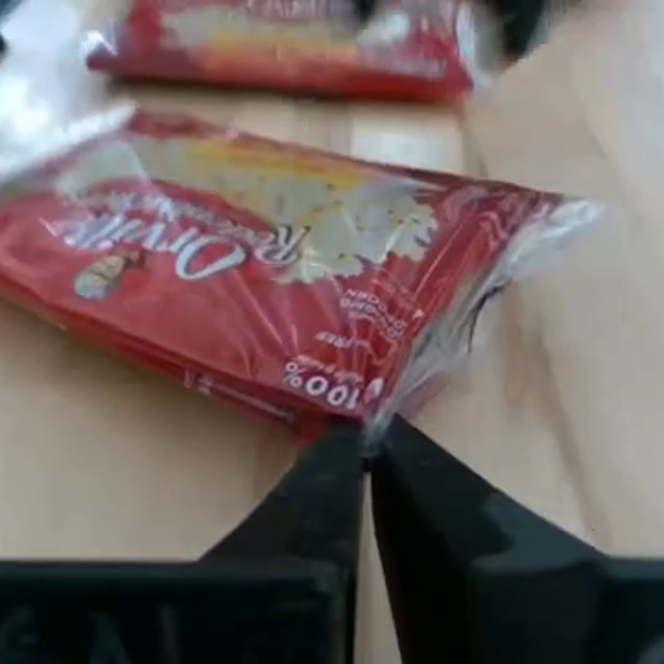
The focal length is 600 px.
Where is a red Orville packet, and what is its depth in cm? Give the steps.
Position in the image: (290, 45)
Endpoints: (87, 49), (476, 49)
Size in pixels = 476 - 87 = 389 px
True size ≈ 17.3 cm
Depth = focal length · true size / size in pixels = 600 · 17.3 / 389 = 26.7 cm
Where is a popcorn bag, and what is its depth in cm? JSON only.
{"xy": [283, 268], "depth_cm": 13.9}
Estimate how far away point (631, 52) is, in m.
0.28
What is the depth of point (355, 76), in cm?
24.0
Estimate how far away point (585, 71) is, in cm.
26.6
